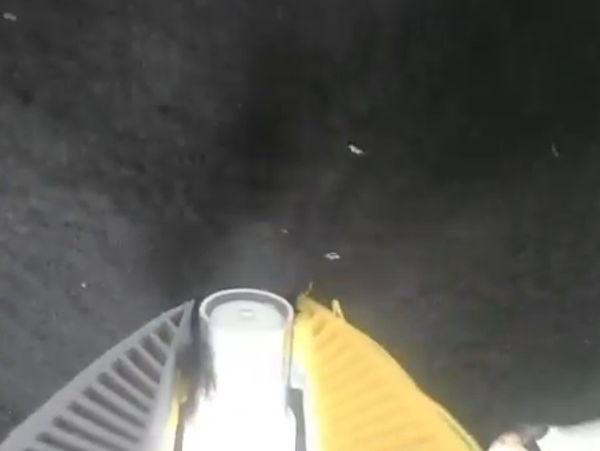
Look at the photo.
State how much farther from the camera the spot at (542, 379) is than the spot at (488, 147). Give it in mm. A rough figure will do. Leave out the unit.
43

i need the depth for the spot at (496, 19)
Give it in mm. A rough figure will do. Leave out the unit.
134

Does the spot at (43, 111) fall at a range of less than 270 millimetres from the camera?
Yes.

Quick check: how far is the spot at (542, 379) from the spot at (32, 221)? Give it in mm. A rough figure will do. Leave out the unit.
156

The spot at (32, 221): less than 300 millimetres from camera?
Yes.

Estimate the distance between the camera and the spot at (103, 196). Give it in mm. A rough figure will do. Leave out the unit.
143

